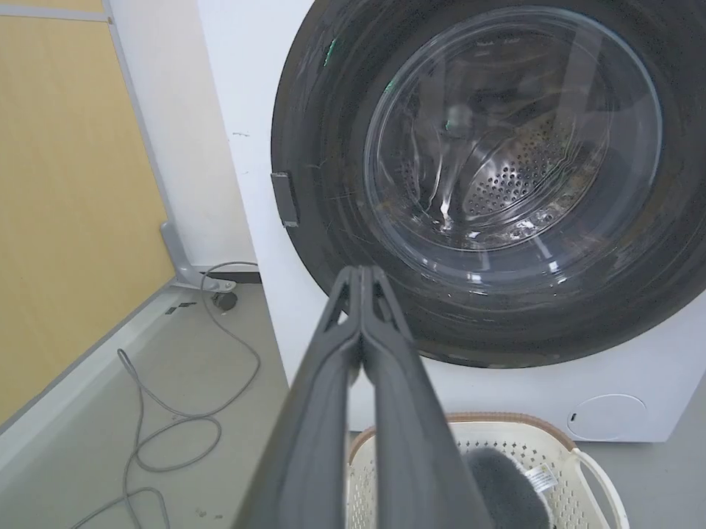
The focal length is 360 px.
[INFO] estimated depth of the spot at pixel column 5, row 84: 64.1 centimetres
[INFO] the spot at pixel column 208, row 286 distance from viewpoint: 114.0 centimetres
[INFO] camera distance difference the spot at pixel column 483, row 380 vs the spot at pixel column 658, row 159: 17.5 centimetres
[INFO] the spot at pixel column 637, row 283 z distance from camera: 37.3 centimetres
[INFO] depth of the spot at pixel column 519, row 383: 51.9 centimetres
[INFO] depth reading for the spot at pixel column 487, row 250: 46.4 centimetres
